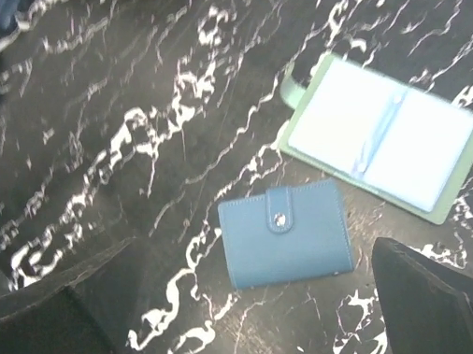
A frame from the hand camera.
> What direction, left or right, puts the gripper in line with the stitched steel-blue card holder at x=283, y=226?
Right.
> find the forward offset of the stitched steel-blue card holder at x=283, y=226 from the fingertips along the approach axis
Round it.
~0.12 m.
